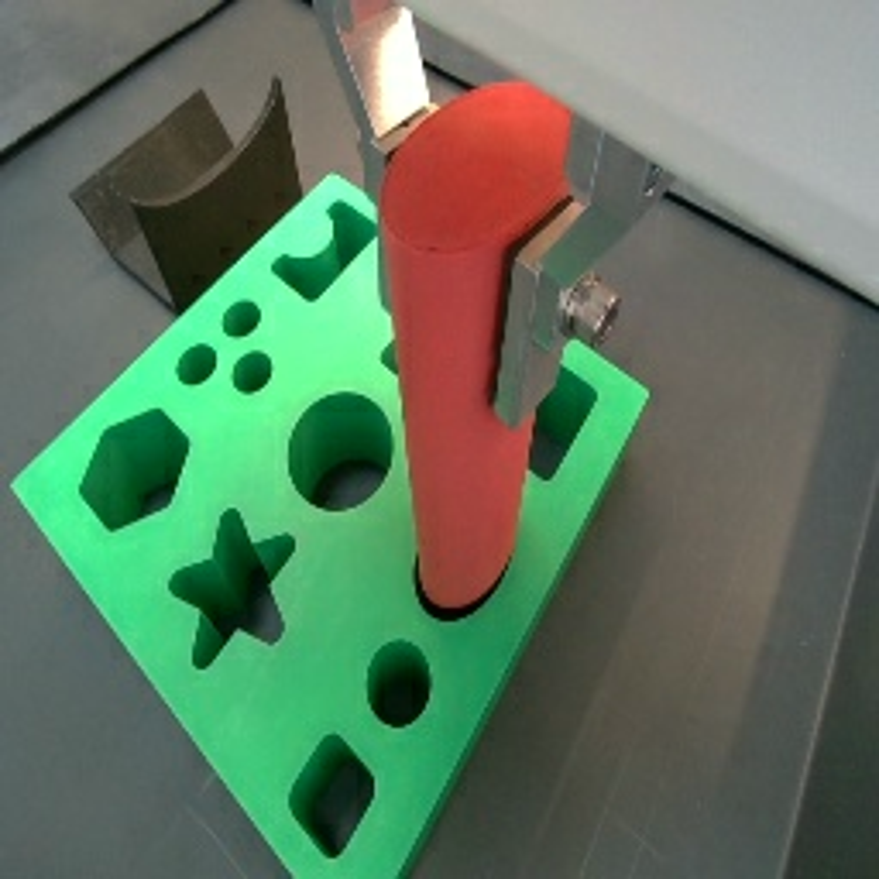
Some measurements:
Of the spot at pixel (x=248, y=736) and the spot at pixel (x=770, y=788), the spot at pixel (x=770, y=788) is lower.
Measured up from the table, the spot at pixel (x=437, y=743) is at 0.049 metres.
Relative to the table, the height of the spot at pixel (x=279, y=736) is 0.049 metres.
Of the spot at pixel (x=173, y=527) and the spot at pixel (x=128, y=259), the spot at pixel (x=173, y=527) is higher.
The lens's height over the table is 0.272 metres.
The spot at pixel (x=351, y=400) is 0.044 metres above the table.
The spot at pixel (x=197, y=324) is 0.048 metres above the table.
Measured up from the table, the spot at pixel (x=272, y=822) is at 0.050 metres.
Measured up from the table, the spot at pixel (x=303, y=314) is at 0.048 metres.
